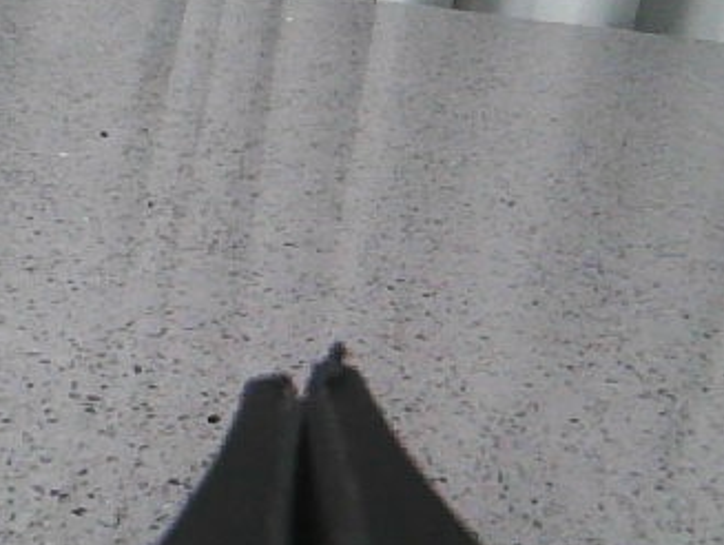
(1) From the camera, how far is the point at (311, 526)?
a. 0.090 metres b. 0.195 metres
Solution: a
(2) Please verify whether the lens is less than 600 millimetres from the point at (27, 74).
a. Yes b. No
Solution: a
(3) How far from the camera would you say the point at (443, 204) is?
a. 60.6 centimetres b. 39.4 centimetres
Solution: b
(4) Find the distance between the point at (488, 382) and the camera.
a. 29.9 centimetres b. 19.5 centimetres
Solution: a
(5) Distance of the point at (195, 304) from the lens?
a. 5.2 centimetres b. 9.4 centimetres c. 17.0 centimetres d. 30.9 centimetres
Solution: d
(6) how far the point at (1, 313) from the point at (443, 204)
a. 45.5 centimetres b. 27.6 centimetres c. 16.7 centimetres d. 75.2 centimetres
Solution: c
